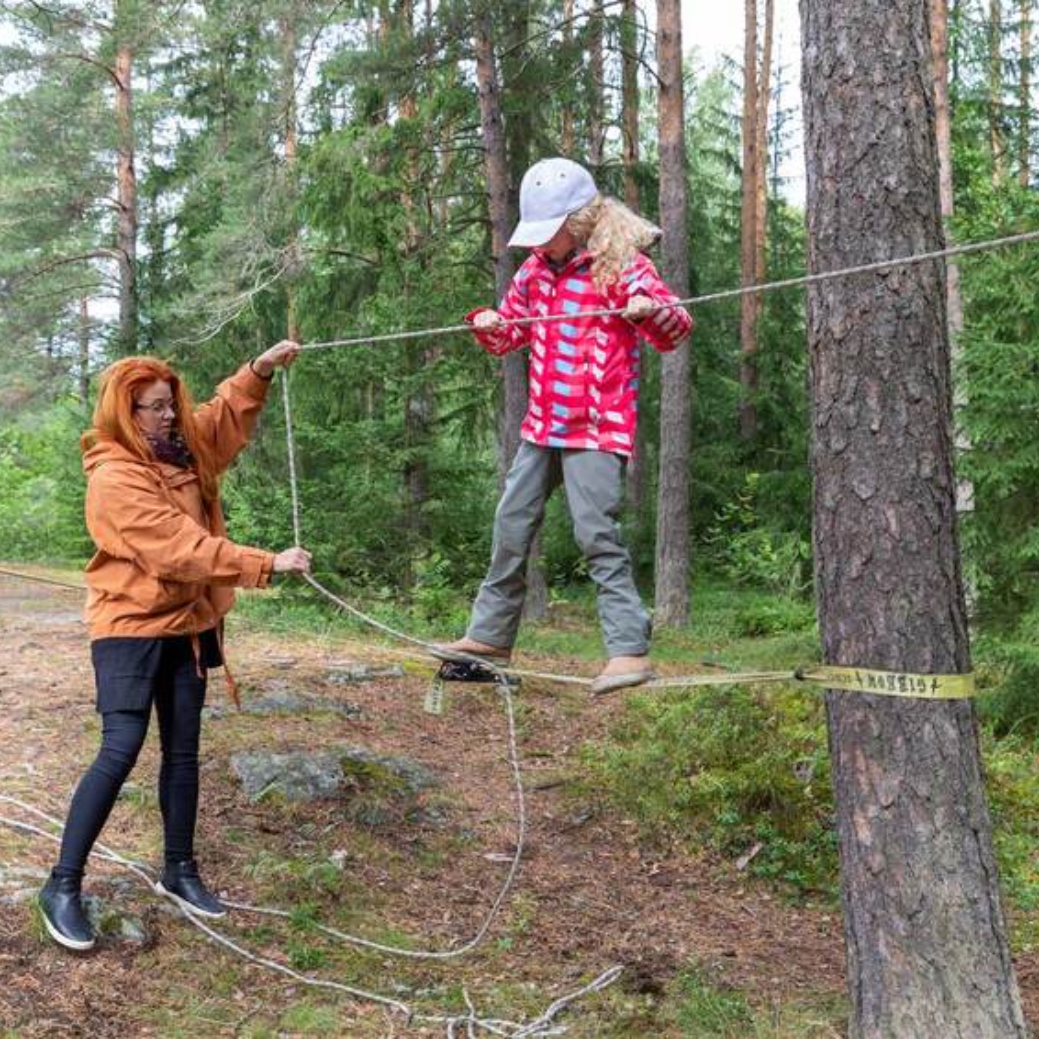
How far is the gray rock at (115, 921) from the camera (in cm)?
386.4
